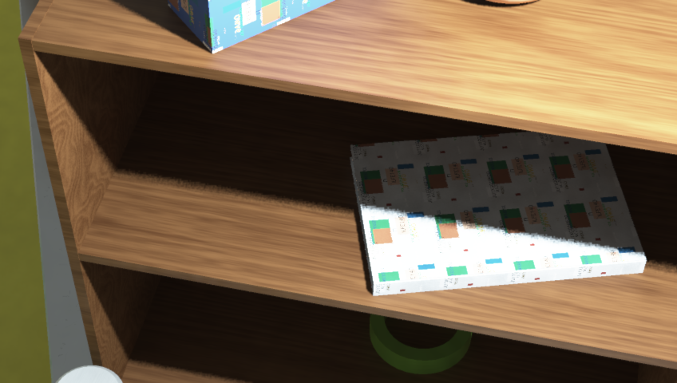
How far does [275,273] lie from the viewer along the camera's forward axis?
104.6 centimetres

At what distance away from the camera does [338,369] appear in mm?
1264

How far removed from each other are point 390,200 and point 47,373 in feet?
4.24

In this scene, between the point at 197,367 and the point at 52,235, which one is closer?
the point at 197,367

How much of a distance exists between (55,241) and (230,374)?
0.27 meters

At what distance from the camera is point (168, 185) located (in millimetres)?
1108

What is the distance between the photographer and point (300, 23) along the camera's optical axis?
896mm

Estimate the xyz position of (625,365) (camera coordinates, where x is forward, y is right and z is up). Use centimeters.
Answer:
(127.1, 28.6, -17.4)

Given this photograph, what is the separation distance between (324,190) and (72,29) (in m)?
0.30

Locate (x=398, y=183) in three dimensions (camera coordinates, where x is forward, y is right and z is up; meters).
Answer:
(1.091, 0.052, 0.007)

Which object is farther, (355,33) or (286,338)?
(286,338)

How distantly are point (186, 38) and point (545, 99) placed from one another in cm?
25.0

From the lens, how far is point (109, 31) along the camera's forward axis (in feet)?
2.91

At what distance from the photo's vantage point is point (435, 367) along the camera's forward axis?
1255 millimetres

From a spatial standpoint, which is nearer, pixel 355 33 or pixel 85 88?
pixel 355 33

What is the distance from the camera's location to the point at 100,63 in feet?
3.38

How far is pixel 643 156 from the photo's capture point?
3.737 ft
